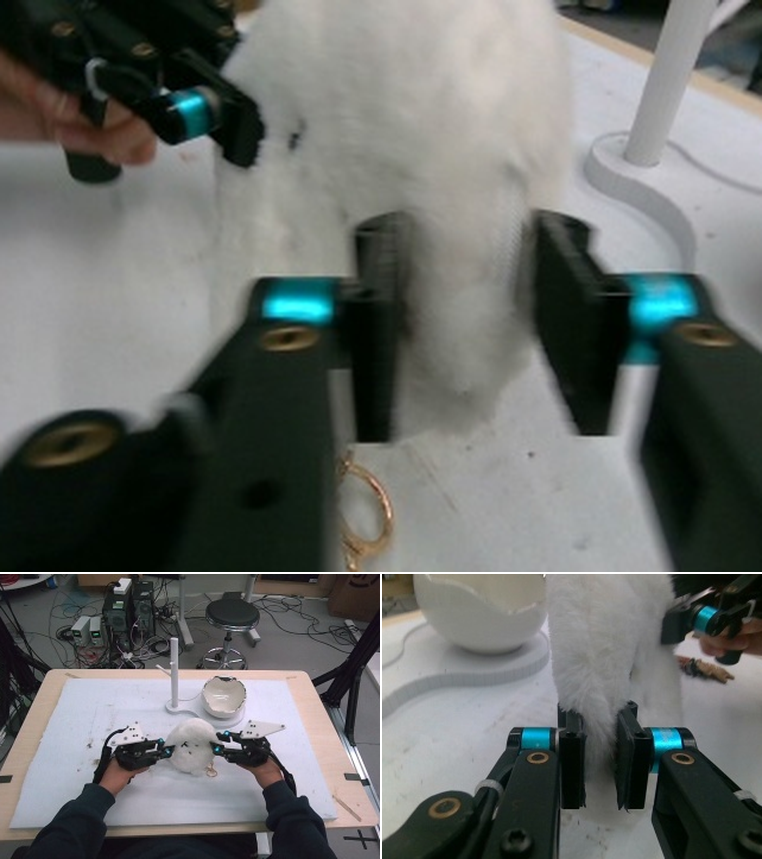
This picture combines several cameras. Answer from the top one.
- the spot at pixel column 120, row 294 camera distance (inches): 10
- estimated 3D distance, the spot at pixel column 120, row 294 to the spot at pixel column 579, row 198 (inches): 9
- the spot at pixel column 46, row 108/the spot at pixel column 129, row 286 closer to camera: spot at pixel column 46, row 108
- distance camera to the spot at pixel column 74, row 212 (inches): 12
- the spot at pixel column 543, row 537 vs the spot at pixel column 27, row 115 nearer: spot at pixel column 543, row 537
